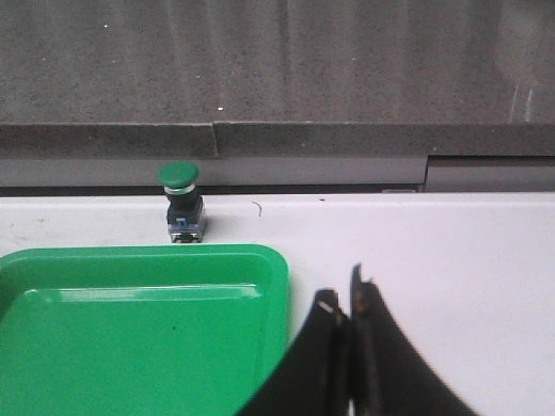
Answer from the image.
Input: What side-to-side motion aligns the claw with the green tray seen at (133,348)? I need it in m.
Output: 0.167 meters left
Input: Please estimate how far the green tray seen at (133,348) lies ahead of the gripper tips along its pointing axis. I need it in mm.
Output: 248 millimeters
